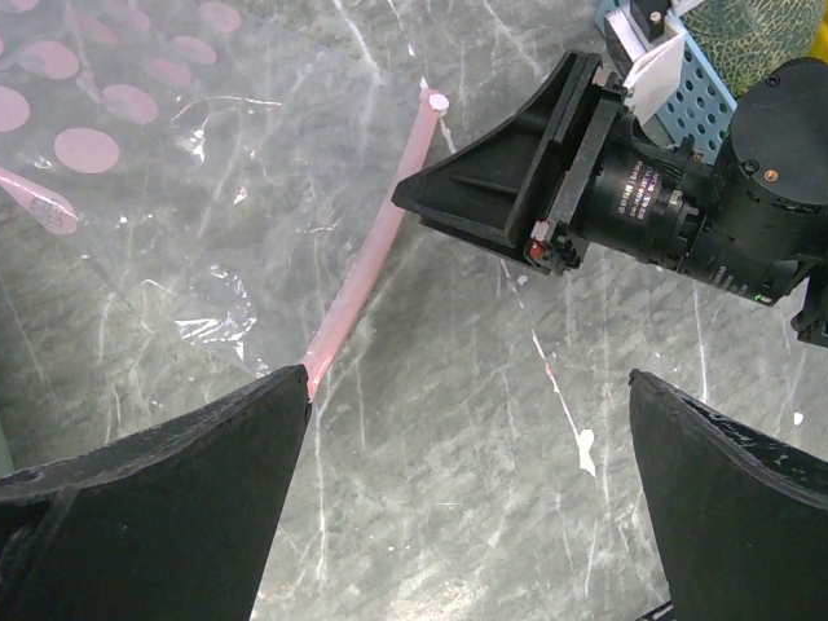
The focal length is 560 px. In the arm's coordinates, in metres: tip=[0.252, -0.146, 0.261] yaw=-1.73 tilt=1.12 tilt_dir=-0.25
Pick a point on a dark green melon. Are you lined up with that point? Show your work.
Dark green melon: at (751, 32)
Going straight down, the gripper lands at: (414, 415)
Offset right in the image ≈ 0.207 m
Offset up in the image ≈ 0.250 m
Image right, in the arm's axes = (cos(yaw), sin(yaw)) = (cos(-1.73), sin(-1.73)) = (-0.159, -0.987)
Image up, in the arm's axes = (-sin(yaw), cos(yaw)) = (0.987, -0.159)
Move = offset right × image right + offset up × image up = 0.207 × (-0.159, -0.987) + 0.250 × (0.987, -0.159) = (0.214, -0.244) m
Goal = tip + move = (0.252, -0.146) + (0.214, -0.244) = (0.466, -0.390) m
Distance to move = √(0.214² + (-0.244)²) = 0.325 m
Lined up (within 0.02 m)? 0.325 ≥ 0.02, so no
